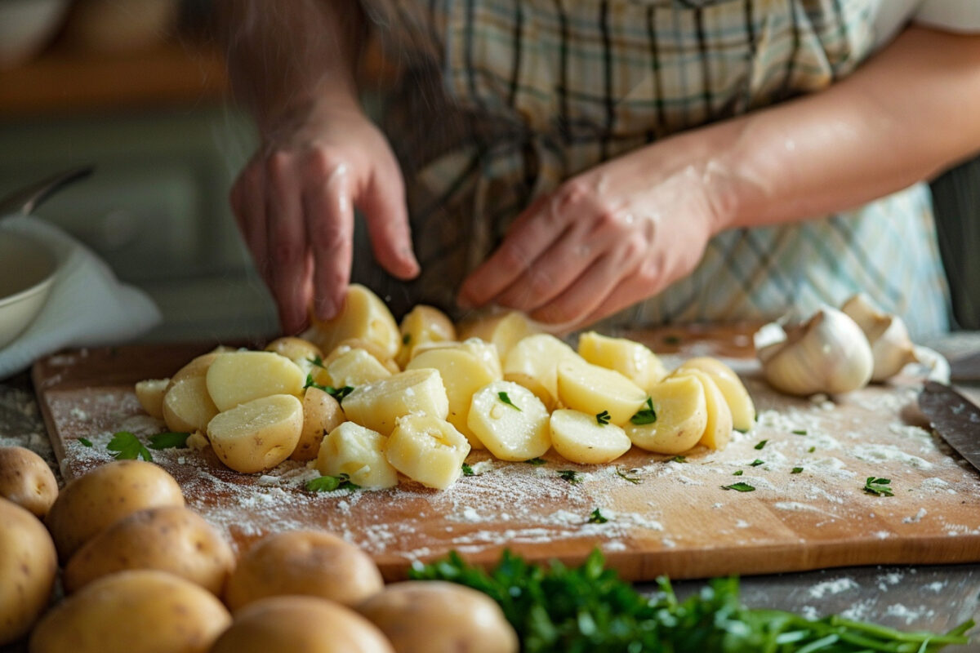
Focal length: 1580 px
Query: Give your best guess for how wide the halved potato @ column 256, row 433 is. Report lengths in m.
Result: 0.038
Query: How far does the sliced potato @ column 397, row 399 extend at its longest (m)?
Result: 0.059
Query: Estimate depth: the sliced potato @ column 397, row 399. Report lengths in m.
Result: 0.890
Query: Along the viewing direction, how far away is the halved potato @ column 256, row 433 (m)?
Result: 0.866
